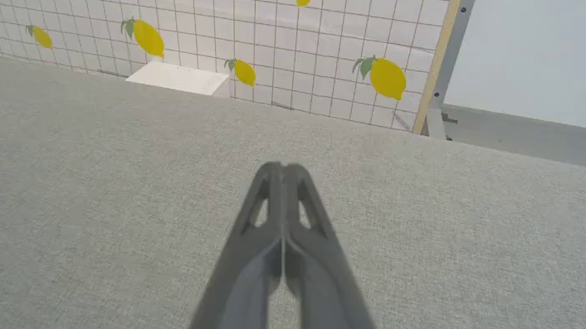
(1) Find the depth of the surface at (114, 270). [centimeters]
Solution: 25.6 cm
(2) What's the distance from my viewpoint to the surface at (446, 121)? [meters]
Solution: 1.127 m
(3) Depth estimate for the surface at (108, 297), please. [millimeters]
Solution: 241 mm
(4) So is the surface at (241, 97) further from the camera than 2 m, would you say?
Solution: No
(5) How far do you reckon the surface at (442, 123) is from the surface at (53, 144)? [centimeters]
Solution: 91.2 cm
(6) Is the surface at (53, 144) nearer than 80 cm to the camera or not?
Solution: Yes
